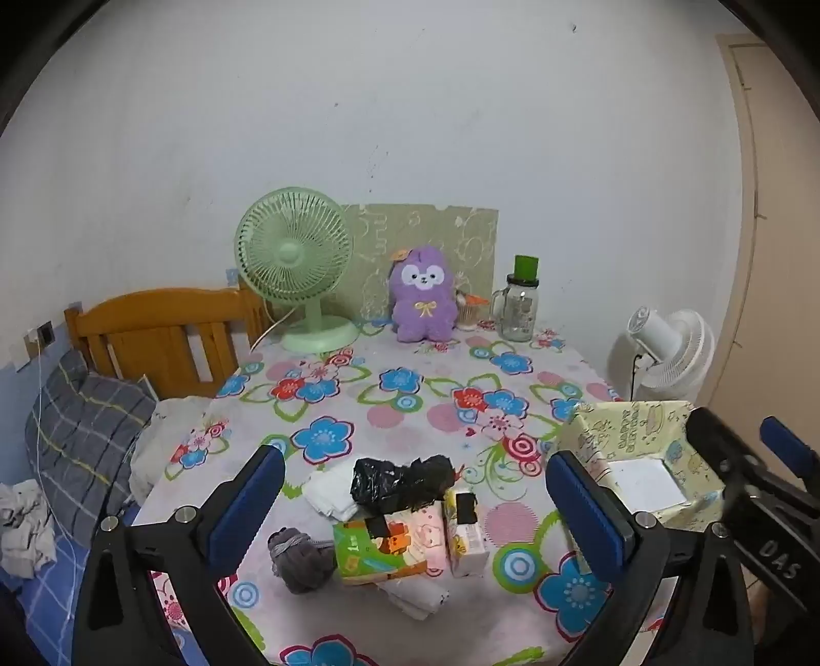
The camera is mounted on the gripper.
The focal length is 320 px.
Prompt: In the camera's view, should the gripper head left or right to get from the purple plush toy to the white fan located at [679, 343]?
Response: Right.

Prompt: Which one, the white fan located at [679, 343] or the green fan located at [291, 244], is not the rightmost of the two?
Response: The green fan.

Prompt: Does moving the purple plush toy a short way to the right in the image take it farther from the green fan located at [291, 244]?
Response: Yes.

